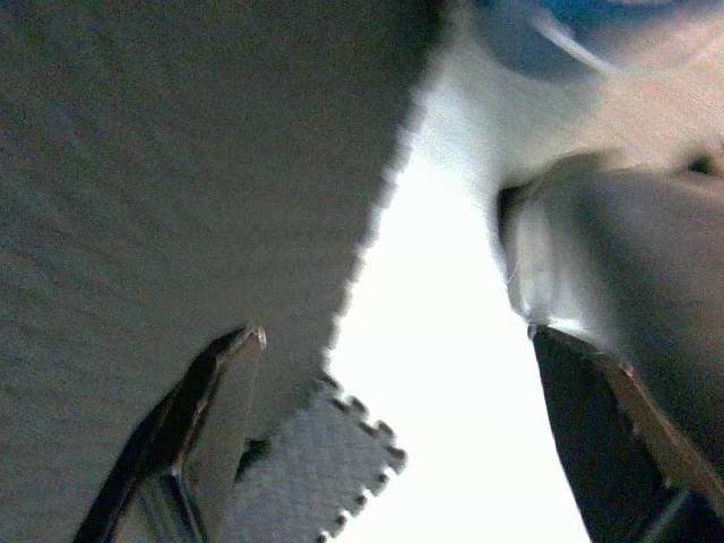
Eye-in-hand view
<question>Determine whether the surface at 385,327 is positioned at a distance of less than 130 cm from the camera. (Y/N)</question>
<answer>Y</answer>
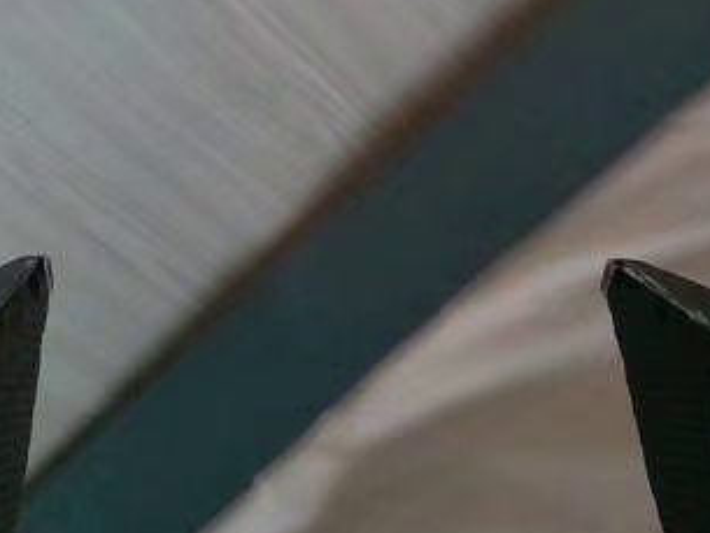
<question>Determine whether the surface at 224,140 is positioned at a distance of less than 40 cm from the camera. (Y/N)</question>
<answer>N</answer>
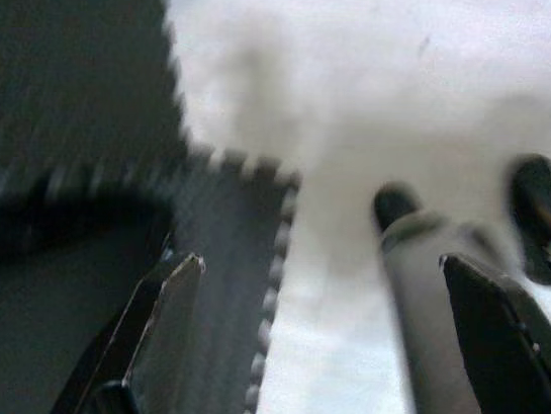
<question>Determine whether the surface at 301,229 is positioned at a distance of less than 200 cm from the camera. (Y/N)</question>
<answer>Y</answer>
